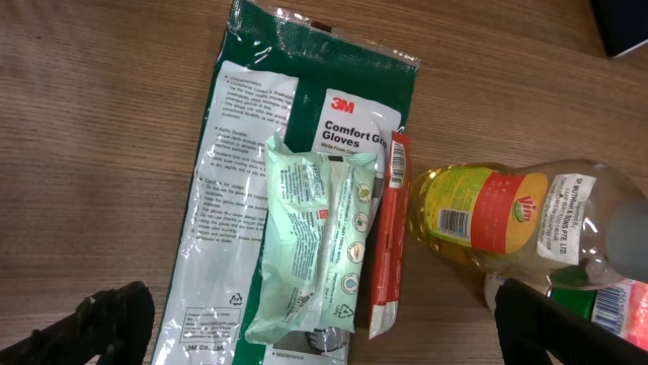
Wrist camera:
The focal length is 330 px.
Operator: What depth does the camera see the spot at 514,258 at? No need to be exact. Tell me briefly.
Robot: About 16 centimetres.
Operator: Give the depth of the spot at 100,154 relative to the camera. No need to be exact. Tell me briefly.
Robot: Somewhere near 21 centimetres.
Operator: distance camera the spot at 373,22
No need to be exact. Tell me briefly.
Robot: Somewhere near 25 centimetres.
Operator: Measured from the camera, is the spot at 626,171 farther than the spot at 251,198? Return a boolean.
Robot: True
Operator: Next, the distance between the spot at 514,258 and the spot at 100,154. No need to be exact. Tell me briefly.
Robot: Just about 25 centimetres.
